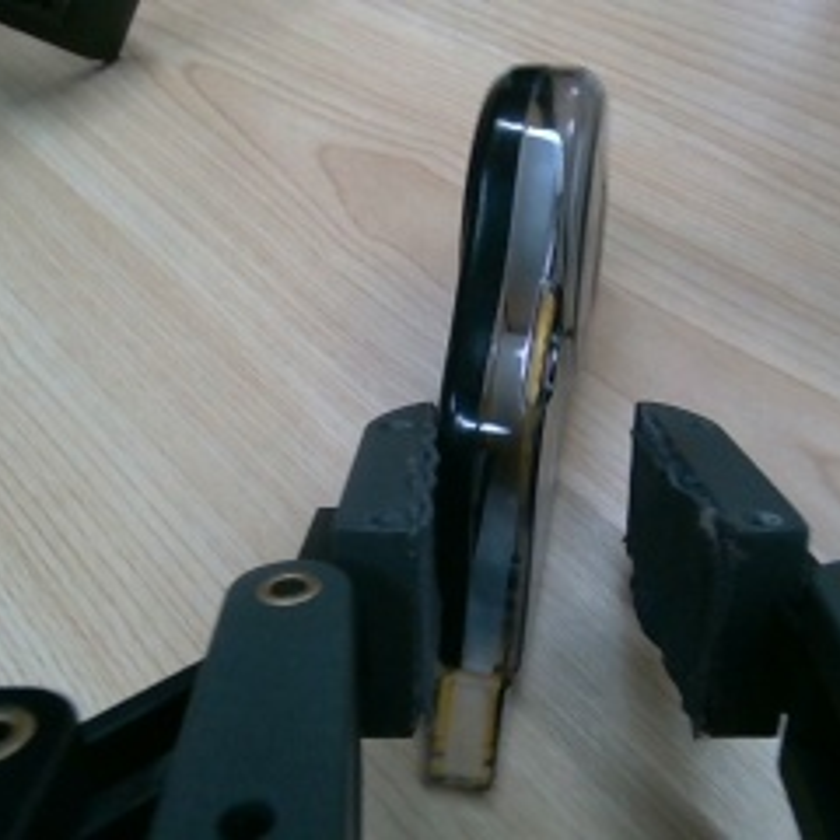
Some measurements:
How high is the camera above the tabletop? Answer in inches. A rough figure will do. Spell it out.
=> Four inches
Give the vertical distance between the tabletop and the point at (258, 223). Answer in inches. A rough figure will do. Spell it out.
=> Zero inches
